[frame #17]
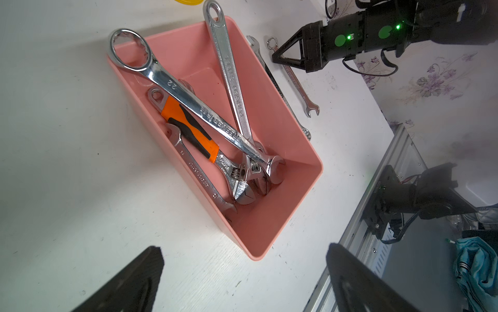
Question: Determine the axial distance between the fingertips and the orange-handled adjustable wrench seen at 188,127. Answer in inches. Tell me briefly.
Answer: Roughly 6.6 in ahead of the tips.

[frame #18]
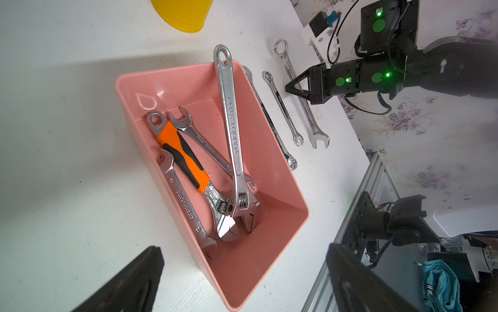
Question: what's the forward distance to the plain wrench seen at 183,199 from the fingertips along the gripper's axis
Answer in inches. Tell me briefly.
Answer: About 4.7 in.

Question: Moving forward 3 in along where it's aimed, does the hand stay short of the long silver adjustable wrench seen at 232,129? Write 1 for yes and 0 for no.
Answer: 1

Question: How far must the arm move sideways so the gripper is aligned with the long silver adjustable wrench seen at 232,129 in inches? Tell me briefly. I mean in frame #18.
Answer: Best guess: 0.8 in to the left.

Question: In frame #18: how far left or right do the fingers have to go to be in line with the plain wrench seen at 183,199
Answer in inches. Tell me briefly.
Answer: Looks like 3.3 in to the left.

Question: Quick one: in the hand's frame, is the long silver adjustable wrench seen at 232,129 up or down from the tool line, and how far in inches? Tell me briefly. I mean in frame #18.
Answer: About 0.2 in up.

